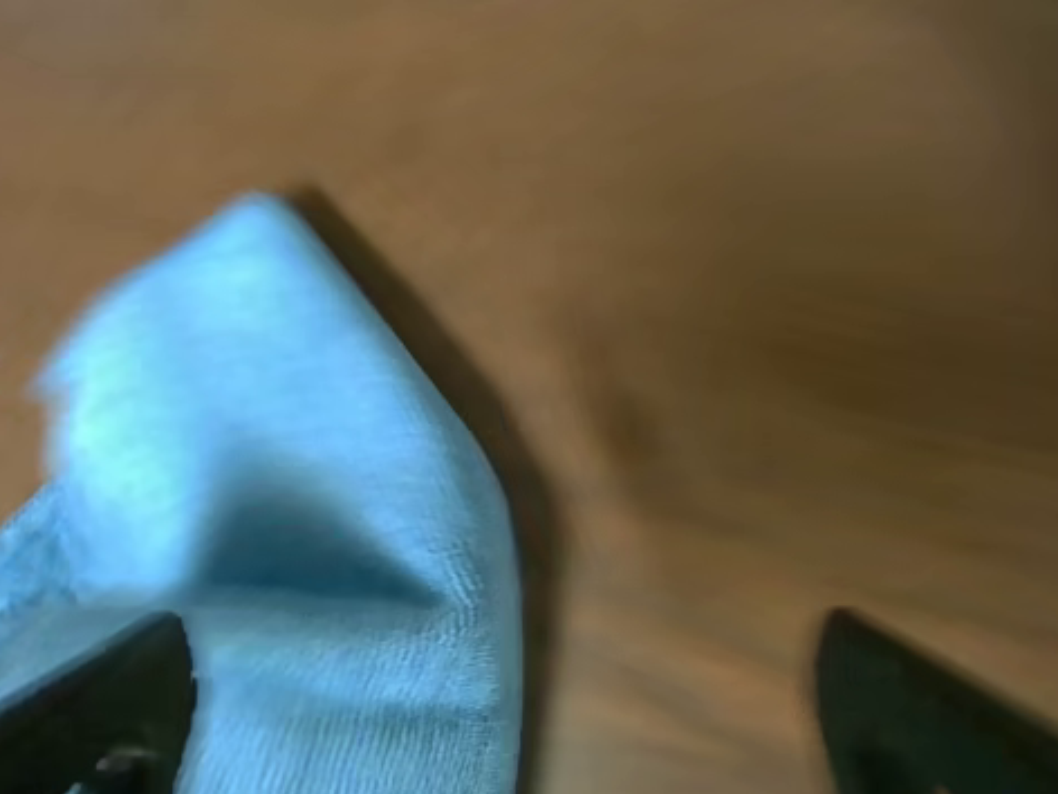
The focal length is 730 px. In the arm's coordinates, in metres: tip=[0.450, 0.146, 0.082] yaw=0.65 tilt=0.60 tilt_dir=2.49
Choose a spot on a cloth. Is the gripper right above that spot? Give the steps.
Cloth: at (267, 501)
Where the gripper would land: (558, 591)
Offset right in the picture ~ -0.075 m
Offset up in the picture ~ 0.022 m
Picture right, in the arm's axes = (cos(yaw), sin(yaw)) = (cos(0.65), sin(0.65)) = (0.796, 0.605)
Picture up, in the arm's axes = (-sin(yaw), cos(yaw)) = (-0.605, 0.796)
Move = offset right * picture right + offset up * picture up = -0.075 * (0.796, 0.605) + 0.022 * (-0.605, 0.796) = (-0.073, -0.028) m
Goal = tip + move = (0.450, 0.146) + (-0.073, -0.028) = (0.377, 0.118) m
Length of the move = sqrt((-0.073)**2 + (-0.028)**2) = 0.078 m
Lined up (within 0.02 m)? 0.078 >= 0.02, so no
